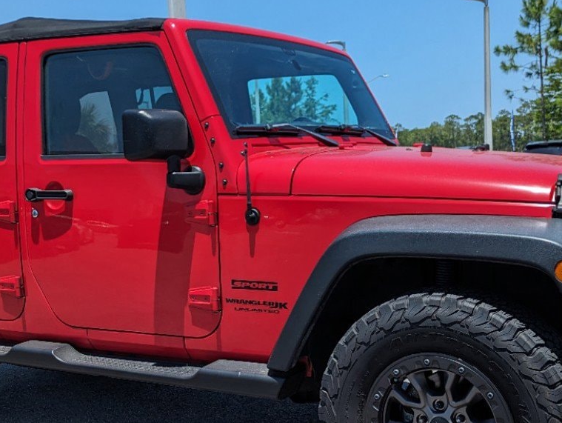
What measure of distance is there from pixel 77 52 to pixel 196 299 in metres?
1.24

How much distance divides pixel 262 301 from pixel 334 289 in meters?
0.35

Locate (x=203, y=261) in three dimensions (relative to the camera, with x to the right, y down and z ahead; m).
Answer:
(-0.30, 0.20, 3.56)

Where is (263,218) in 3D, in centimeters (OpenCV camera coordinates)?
(-6, 3, 341)

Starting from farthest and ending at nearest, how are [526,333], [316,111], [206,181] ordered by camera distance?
[316,111]
[206,181]
[526,333]

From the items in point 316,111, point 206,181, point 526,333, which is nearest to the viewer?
point 526,333

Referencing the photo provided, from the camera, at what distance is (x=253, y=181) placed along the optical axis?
344 centimetres

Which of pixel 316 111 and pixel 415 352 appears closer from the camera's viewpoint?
pixel 415 352

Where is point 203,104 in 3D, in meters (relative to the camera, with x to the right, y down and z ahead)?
(-0.30, -0.42, 3.62)

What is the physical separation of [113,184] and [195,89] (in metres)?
0.53

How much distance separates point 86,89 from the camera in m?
3.97

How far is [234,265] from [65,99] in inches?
45.7

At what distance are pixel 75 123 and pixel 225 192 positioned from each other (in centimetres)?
89

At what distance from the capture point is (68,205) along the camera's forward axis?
3.91m

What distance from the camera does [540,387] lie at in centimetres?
287

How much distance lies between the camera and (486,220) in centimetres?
301

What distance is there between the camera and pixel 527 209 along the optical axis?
9.81 ft

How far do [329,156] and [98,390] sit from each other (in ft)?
8.85

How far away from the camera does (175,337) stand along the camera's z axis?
145 inches

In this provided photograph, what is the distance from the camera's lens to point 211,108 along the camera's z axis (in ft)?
11.8

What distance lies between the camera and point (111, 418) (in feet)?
15.9

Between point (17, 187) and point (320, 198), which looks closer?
point (320, 198)
